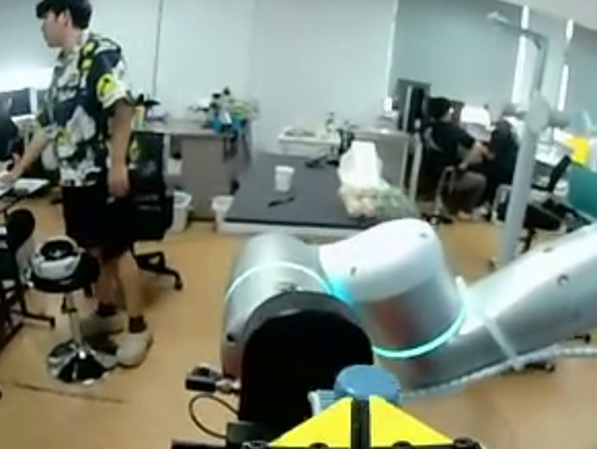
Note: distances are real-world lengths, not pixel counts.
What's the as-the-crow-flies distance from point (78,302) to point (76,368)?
64 cm
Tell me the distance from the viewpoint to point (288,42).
450 cm
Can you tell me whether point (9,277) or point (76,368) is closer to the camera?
point (76,368)
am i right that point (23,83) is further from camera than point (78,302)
yes
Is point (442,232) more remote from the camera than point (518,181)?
yes
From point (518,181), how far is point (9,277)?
278 cm
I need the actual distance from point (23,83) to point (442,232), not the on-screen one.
513 cm
